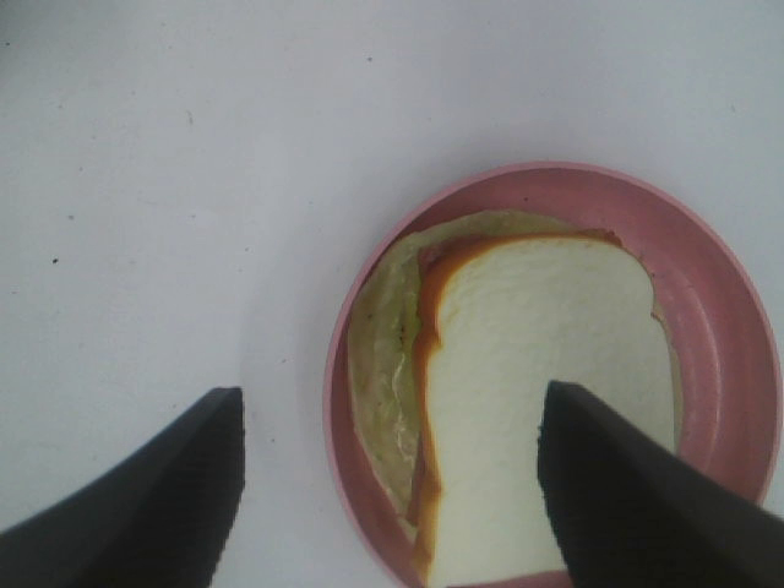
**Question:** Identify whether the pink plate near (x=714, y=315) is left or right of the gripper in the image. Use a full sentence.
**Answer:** With respect to the fingers, the pink plate is located on the right.

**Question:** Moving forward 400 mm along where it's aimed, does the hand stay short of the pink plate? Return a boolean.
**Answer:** false

